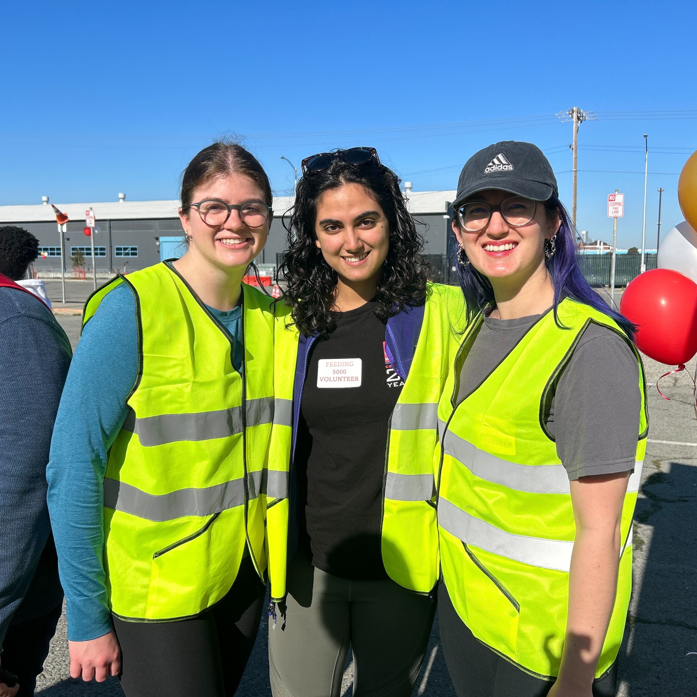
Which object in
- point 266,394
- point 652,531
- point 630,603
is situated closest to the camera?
point 266,394

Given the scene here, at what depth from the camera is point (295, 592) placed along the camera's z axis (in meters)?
2.23

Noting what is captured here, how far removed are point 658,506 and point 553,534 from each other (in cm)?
409

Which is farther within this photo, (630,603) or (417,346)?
(630,603)

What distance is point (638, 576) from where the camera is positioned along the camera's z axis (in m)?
3.99

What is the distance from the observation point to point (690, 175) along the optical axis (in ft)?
8.64

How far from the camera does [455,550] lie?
1.91 meters

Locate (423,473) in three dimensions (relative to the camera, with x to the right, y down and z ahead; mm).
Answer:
(265, 443, 2119)

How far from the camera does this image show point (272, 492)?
211 cm

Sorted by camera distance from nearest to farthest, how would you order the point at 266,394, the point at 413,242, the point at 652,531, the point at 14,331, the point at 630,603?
1. the point at 14,331
2. the point at 266,394
3. the point at 413,242
4. the point at 630,603
5. the point at 652,531

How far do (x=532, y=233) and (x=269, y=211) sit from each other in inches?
37.1

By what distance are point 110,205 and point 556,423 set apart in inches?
2332

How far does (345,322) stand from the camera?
7.72 ft

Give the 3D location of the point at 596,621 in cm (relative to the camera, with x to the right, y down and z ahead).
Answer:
(64, 71, 154)

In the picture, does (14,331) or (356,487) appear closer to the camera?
(14,331)

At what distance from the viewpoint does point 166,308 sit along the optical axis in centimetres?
190

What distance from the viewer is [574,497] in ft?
5.11

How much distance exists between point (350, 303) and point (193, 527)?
104 cm

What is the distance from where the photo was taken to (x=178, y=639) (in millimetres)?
1892

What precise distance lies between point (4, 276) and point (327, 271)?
1.18 meters

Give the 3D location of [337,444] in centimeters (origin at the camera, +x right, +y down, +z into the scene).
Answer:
(-4, 35, 217)

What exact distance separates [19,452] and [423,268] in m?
1.62

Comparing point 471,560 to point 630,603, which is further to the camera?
point 630,603
